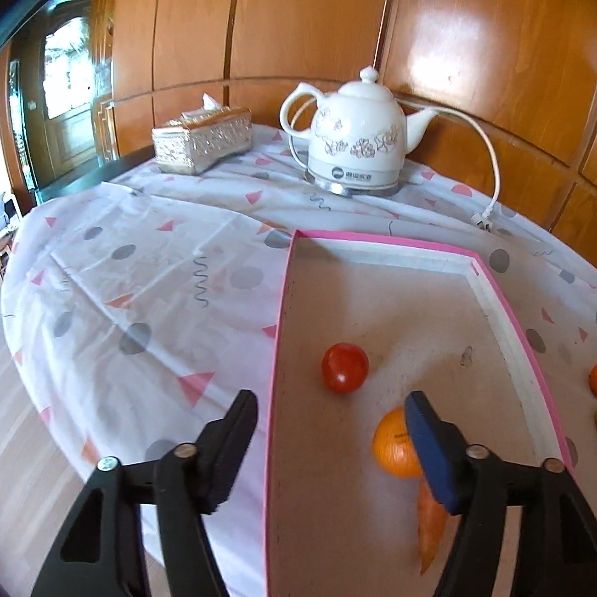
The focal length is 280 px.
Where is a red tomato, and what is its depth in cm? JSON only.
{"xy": [345, 368], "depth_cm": 16.3}
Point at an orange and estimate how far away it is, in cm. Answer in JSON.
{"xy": [395, 448], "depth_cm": 12.7}
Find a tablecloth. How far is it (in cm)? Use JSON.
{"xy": [149, 275], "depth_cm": 22.8}
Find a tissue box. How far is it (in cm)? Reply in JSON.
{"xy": [202, 137], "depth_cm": 36.3}
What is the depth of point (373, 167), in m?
0.345
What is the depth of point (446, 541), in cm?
11.4
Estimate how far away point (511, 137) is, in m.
0.326
